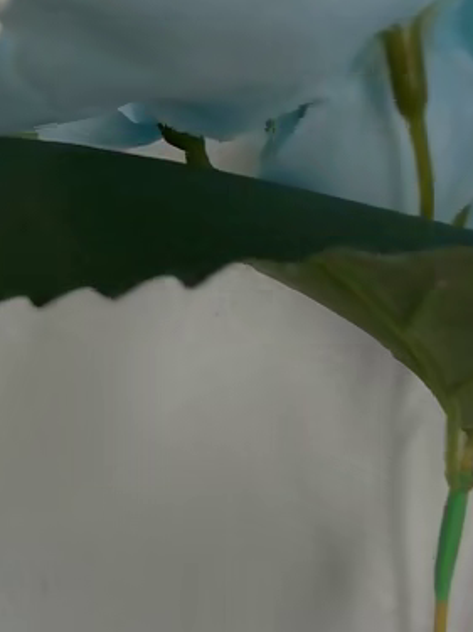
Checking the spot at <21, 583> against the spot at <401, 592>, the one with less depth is the spot at <401, 592>.
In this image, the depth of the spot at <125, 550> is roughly 18 cm.
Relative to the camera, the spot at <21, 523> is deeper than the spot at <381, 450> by 3 cm.
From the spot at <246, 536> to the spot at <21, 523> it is 6 cm.
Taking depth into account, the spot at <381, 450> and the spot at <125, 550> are 8 cm apart.
